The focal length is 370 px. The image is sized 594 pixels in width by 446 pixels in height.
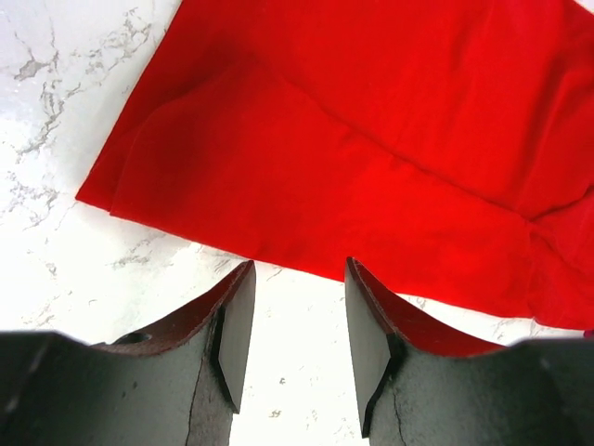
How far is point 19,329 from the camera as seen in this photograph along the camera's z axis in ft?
0.542

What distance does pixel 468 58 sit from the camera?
10.85 inches

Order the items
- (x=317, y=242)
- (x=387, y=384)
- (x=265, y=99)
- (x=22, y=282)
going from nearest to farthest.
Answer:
(x=387, y=384) → (x=22, y=282) → (x=265, y=99) → (x=317, y=242)

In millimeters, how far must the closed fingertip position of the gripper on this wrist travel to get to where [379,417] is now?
75

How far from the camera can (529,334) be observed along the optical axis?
0.428 metres

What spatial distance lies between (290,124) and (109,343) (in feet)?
0.501

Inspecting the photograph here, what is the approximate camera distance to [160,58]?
17.2cm

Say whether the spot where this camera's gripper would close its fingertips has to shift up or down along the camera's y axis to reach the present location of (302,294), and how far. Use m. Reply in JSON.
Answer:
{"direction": "down", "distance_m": 0.028}

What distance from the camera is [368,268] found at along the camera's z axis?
10.48 inches

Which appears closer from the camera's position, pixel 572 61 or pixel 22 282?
pixel 22 282

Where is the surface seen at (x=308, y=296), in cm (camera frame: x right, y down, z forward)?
(0.4, 4.9, 24.7)

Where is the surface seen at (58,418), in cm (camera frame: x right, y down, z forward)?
(-2.4, 1.9, 3.6)

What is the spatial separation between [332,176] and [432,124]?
0.098 metres

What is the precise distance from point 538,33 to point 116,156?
1.152 feet

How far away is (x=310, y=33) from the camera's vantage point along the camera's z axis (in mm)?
207

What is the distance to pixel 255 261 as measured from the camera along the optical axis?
0.726ft

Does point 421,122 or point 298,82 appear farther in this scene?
point 421,122

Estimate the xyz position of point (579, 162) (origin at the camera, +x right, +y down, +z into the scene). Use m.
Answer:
(0.299, -0.067, 0.387)

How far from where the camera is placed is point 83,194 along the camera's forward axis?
16.4cm

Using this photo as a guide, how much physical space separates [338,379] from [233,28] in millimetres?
246

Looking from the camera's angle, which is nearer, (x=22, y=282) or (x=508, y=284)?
(x=22, y=282)

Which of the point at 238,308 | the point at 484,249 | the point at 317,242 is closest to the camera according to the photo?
the point at 238,308

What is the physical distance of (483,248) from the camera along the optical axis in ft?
1.086

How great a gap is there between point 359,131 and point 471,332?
0.812 feet

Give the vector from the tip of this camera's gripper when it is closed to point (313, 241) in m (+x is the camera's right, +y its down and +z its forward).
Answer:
(0.009, -0.008, 0.086)

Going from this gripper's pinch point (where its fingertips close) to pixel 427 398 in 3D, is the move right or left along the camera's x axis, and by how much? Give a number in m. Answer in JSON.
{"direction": "right", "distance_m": 0.020}

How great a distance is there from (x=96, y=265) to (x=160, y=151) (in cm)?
6.3
